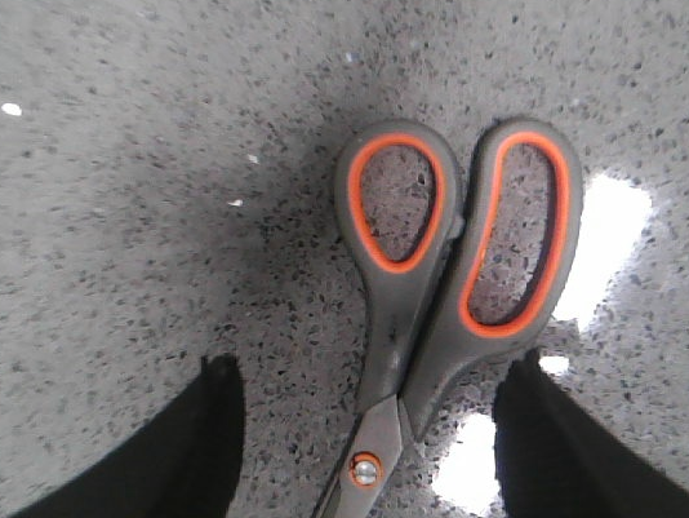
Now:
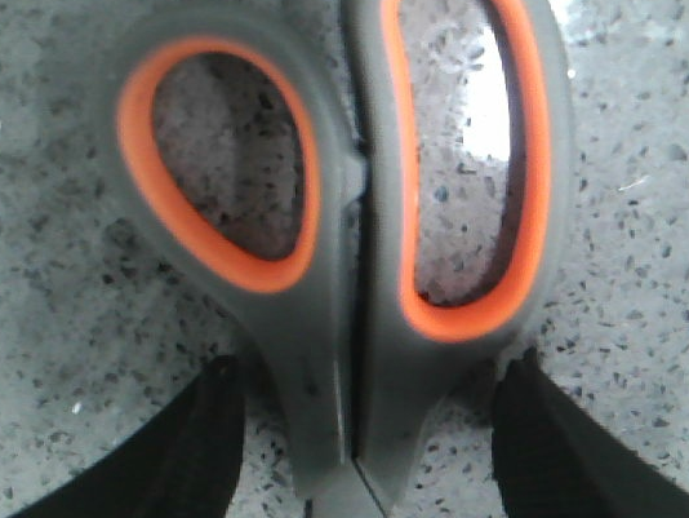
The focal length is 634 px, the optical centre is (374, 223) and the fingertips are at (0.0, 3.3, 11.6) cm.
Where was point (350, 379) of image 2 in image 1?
[414, 342]
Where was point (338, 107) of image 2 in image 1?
[460, 191]
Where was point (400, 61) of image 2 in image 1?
[498, 179]
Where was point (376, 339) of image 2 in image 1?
[437, 320]
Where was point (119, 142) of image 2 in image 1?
[347, 170]
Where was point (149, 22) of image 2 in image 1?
[381, 123]
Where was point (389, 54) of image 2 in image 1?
[494, 172]
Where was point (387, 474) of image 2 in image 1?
[415, 411]
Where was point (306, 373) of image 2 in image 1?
[392, 326]
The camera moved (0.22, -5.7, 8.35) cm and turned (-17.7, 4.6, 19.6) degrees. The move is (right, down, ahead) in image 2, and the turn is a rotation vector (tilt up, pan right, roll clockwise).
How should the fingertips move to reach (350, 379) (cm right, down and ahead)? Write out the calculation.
Match in image 1: (414, 342)
Lens distortion: small
Without the rotation = (414, 342) rotated by (17.7, -4.6, -19.6) degrees = (367, 137)
Shift in y = 137 - 379 = -242 px
Pixels from centre = 137 - 223 = -86 px
Depth = (focal length * move down - pixels from centre * move ahead) / shift = (634 * (-5.7) - (-86) * 8.35) / (-242) = (-3613.8 - (-718.1)) / (-242) = -2895.7 / (-242) = 12.0 cm
Right of the camera = (x - centre x) * depth / focal length = (350 - 374) * 12.0 / 634 = -0.5 cm
Down from the camera = (y - centre y) * depth / focal length = (379 - 223) * 12.0 / 634 = 3.0 cm
Offset = (right, down, depth) - fingertips = (-0.5, 3.0, 12.0) - (0.0, 3.3, 11.6) = (-0.5, -0.3, 0.4) cm
Between the fingers? yes
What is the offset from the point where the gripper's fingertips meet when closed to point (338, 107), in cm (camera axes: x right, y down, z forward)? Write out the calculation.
Match in image 1: (460, 191)
Lens distortion: small
Without the rotation = (460, 191) rotated by (17.7, -4.6, -19.6) degrees = (362, -31)
Shift in y = -31 - 107 = -138 px
Pixels from centre = -31 - 223 = -254 px
Depth = (focal length * move down - pixels from centre * move ahead) / shift = (634 * (-5.7) - (-254) * 8.35) / (-138) = (-3613.8 - (-2120.9)) / (-138) = -1492.9 / (-138) = 10.8 cm
Right of the camera = (x - centre x) * depth / focal length = (338 - 374) * 10.8 / 634 = -0.6 cm
Down from the camera = (y - centre y) * depth / focal length = (107 - 223) * 10.8 / 634 = -2.0 cm
Offset = (right, down, depth) - fingertips = (-0.6, -2.0, 10.8) - (0.0, 3.3, 11.6) = (-0.6, -5.3, -0.8) cm
Between the fingers? no
